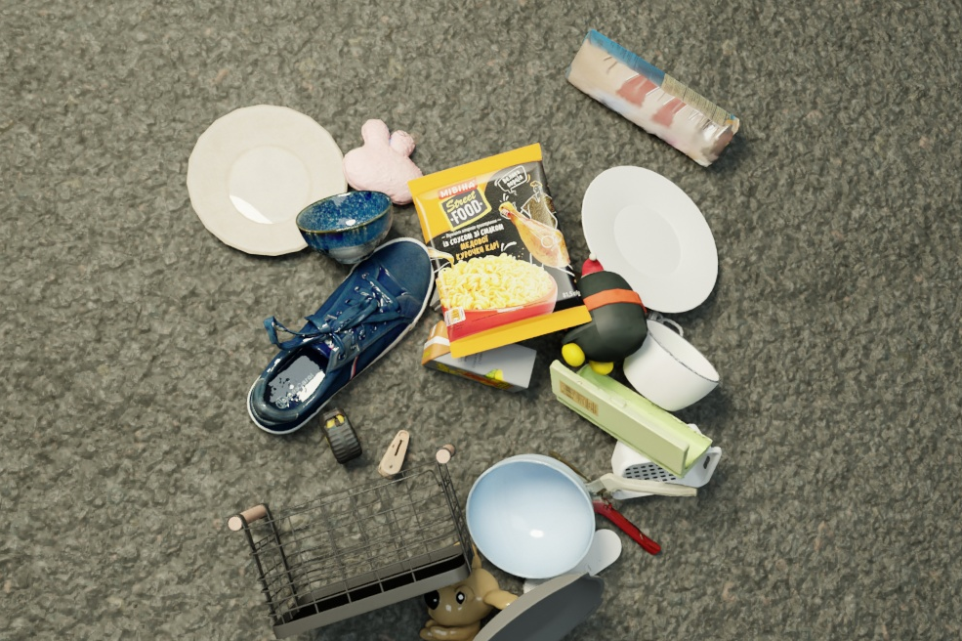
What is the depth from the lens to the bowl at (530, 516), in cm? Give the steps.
Opposite edges: (465, 516), (594, 516)
Real span across the view: about 15.2 cm
Span in the image = 594 - 465 = 129 px
Focal length: about 900 px
Depth = focal length * real span / span in the image = 900 * 15.2 / 129 = 106.0 cm
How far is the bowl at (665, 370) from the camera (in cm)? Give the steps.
Opposite edges: (647, 320), (711, 391)
Real span across the view: about 11.6 cm
Span in the image = sqrt((711 - 647)^2 + (391 - 320)^2) = 96 px
Depth = focal length * real span / span in the image = 900 * 11.6 / 96 = 108.8 cm
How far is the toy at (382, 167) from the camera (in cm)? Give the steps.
Opposite edges: (354, 149), (421, 177)
Real span across the view: about 9.0 cm
Span in the image = sqrt((421 - 354)^2 + (177 - 149)^2) = 73 px
Depth = focal length * real span / span in the image = 900 * 9.0 / 73 = 111.0 cm
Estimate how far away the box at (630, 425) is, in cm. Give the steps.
Opposite edges: (549, 367), (697, 460)
Real span across the view: about 20.5 cm
Span in the image = sqrt((697 - 549)^2 + (460 - 367)^2) = 175 px
Depth = focal length * real span / span in the image = 900 * 20.5 / 175 = 105.4 cm
